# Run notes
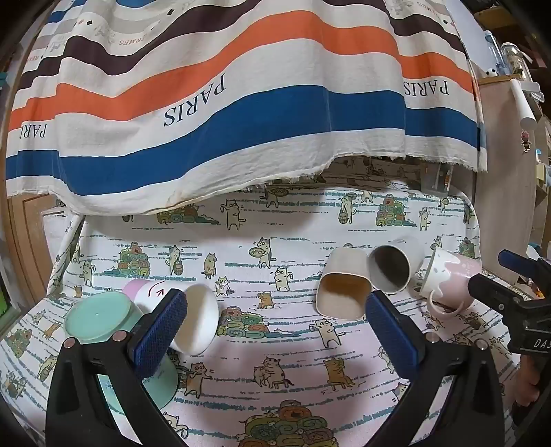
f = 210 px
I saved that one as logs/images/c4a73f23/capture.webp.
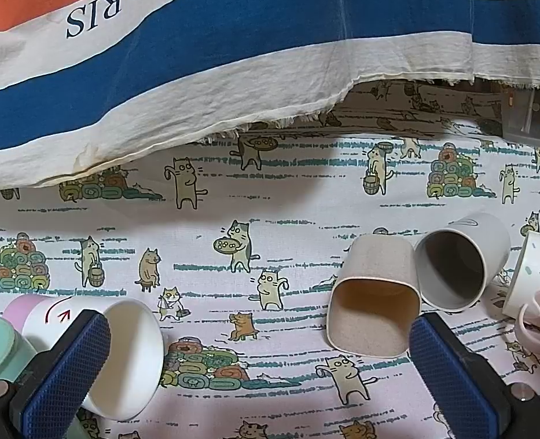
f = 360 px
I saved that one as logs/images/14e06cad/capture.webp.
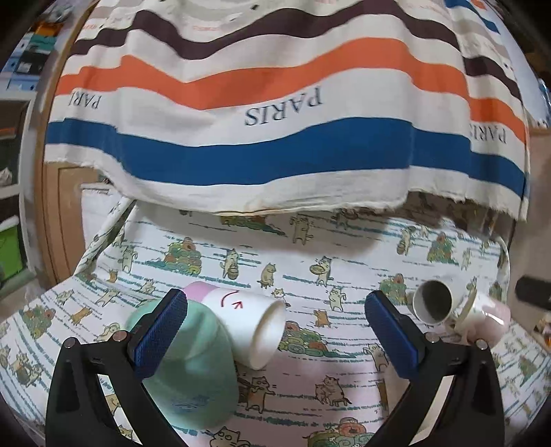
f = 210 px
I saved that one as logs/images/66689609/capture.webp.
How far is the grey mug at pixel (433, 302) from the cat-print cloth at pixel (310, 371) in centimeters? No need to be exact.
29 centimetres

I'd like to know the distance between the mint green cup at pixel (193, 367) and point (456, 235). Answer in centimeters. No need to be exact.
49 centimetres

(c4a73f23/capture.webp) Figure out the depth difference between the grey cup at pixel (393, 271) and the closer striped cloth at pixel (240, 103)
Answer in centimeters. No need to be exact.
12 centimetres

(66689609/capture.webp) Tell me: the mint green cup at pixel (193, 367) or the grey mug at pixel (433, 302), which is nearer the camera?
the mint green cup

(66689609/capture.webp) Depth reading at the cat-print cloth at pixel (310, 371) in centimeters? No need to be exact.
19 centimetres

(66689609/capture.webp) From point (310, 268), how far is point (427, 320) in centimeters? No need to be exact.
24 centimetres

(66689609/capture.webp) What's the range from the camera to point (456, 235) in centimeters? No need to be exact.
32 centimetres

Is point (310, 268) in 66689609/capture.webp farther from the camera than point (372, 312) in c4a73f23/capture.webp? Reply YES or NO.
YES

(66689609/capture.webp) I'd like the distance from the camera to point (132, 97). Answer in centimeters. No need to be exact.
23 centimetres

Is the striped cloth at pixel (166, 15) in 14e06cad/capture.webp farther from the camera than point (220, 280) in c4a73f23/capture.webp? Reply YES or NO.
NO

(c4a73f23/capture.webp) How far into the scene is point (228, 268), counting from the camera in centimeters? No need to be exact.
35 centimetres

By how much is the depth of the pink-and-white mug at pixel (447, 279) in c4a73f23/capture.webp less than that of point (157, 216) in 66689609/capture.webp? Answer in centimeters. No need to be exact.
13 centimetres

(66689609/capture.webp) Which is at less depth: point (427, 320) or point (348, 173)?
point (348, 173)

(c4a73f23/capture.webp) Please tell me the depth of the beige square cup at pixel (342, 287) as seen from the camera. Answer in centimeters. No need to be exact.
30 centimetres

